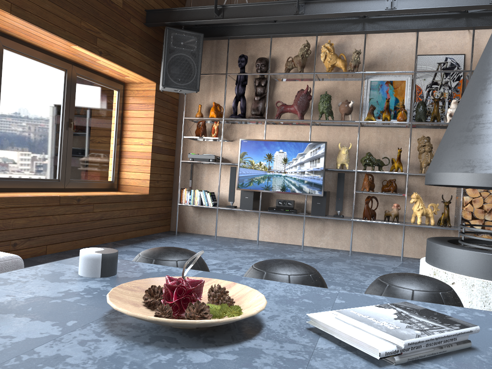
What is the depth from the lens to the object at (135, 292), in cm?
107.8
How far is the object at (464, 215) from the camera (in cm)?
471.7
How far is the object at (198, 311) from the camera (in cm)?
97.8
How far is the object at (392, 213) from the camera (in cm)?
493.5
